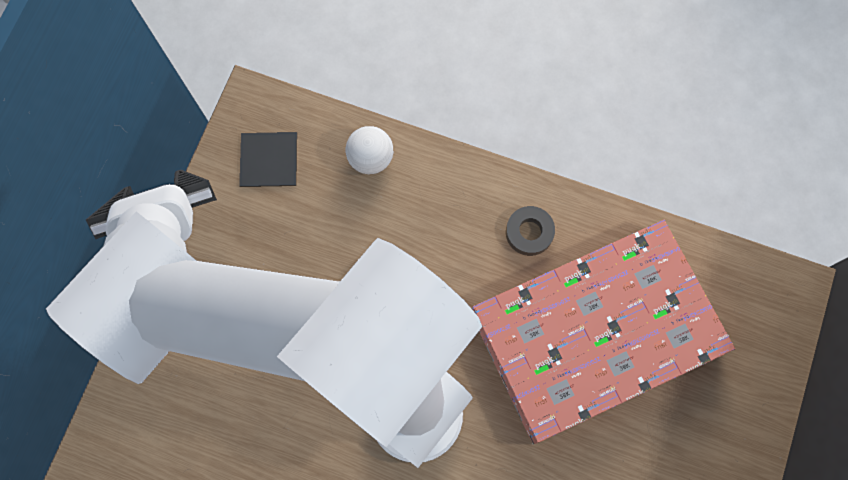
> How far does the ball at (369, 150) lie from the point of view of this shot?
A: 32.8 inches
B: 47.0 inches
B: 47.0 inches
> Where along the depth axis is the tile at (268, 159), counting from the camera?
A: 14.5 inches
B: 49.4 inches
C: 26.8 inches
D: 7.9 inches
B: 49.4 inches
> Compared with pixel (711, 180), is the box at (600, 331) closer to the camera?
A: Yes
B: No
A: Yes
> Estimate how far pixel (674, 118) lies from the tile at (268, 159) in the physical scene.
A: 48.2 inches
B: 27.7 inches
A: 48.2 inches
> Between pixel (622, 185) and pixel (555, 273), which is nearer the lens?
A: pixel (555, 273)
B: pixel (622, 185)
A: pixel (555, 273)
